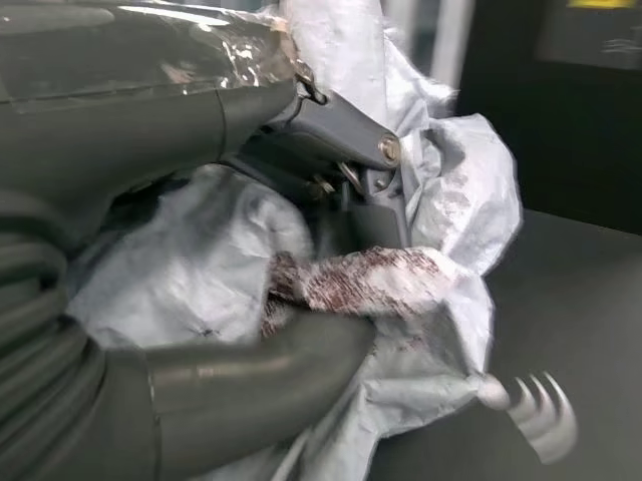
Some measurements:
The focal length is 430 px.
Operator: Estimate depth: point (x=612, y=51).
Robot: about 22.6 cm
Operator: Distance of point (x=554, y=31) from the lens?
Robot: about 23.7 cm
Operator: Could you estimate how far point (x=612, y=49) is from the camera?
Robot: about 22.5 cm
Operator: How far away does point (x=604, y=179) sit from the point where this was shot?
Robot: about 25.0 cm
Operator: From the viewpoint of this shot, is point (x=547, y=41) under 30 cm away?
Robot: yep
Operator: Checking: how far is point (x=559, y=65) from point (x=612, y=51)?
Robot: about 2.6 cm
